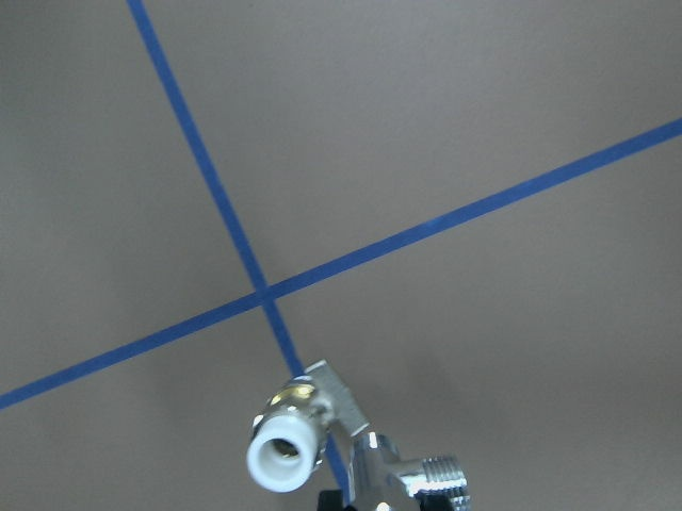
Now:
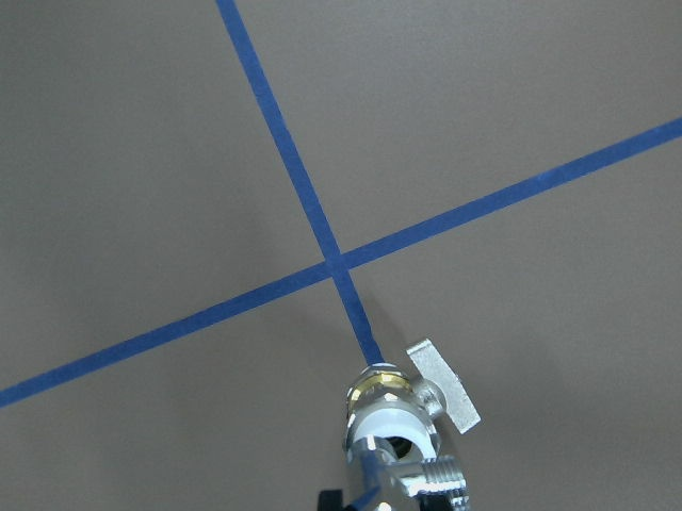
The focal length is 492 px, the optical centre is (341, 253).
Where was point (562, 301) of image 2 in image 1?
[451, 326]
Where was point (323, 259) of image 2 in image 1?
[254, 290]
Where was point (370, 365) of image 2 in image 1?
[293, 378]
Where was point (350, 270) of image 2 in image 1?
[276, 300]
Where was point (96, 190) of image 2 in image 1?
[69, 233]
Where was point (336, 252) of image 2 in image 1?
[264, 285]
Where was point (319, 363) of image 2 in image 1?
[252, 376]
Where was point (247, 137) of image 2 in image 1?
[190, 190]
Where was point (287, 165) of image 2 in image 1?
[223, 213]
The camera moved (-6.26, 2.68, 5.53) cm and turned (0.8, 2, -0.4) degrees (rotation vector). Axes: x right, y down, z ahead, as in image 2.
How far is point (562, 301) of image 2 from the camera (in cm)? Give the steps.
Match in image 1: (451, 326)
Lens distortion: small
With the camera's turn undone = (451, 326) rotated by (-0.8, -2, 0.4) degrees = (433, 333)
Shift in x = 433 - 562 = -129 px
Pixels from centre = 433 - 341 = 92 px
Depth = (focal length × move right - pixels from centre × move ahead) / shift = (492 × (-6.26) - 92 × 5.53) / (-129) = (-3079.92 - 508.76) / (-129) = -3588.68 / (-129) = 27.8 cm
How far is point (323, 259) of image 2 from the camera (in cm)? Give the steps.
Match in image 1: (254, 290)
Lens distortion: small
With the camera's turn undone = (254, 290) rotated by (-0.8, -2, 0.4) degrees = (236, 297)
Shift in x = 236 - 323 = -87 px
Pixels from centre = 236 - 341 = -105 px
Depth = (focal length × move right - pixels from centre × move ahead) / shift = (492 × (-6.26) - (-105) × 5.53) / (-87) = (-3079.92 - (-580.65)) / (-87) = -2499.27 / (-87) = 28.7 cm
